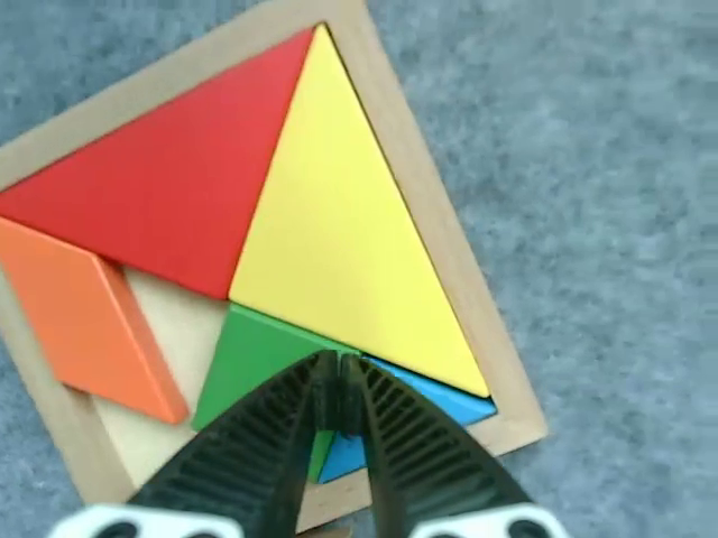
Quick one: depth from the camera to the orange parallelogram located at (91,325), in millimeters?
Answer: Estimated at 131 millimeters.
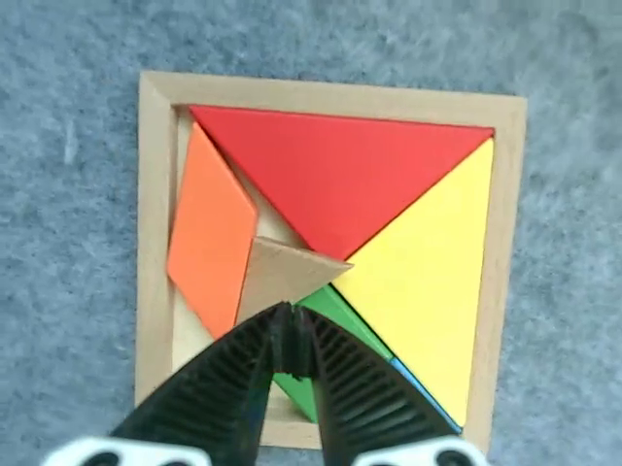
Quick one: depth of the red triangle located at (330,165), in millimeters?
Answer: Estimated at 139 millimeters.
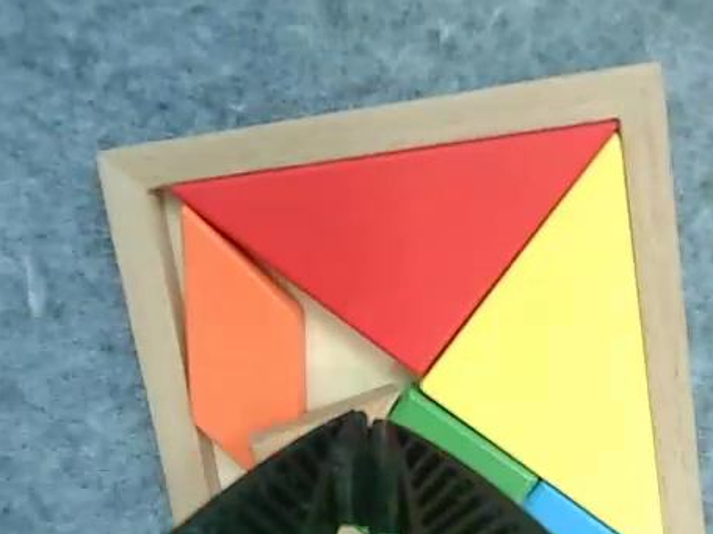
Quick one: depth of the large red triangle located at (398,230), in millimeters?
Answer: Estimated at 153 millimeters.
